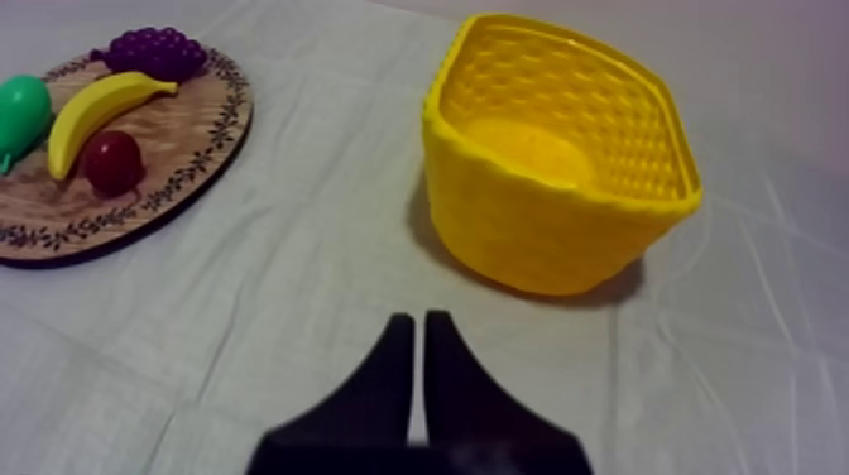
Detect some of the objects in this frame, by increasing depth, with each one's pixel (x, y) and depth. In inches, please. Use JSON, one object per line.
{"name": "red toy fruit", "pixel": [111, 159], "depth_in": 11.5}
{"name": "yellow toy banana", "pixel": [102, 100], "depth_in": 13.6}
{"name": "round wooden board", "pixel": [187, 139], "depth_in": 14.2}
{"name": "purple toy grapes", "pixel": [166, 53], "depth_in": 15.0}
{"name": "yellow plastic basket", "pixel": [555, 159], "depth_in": 17.0}

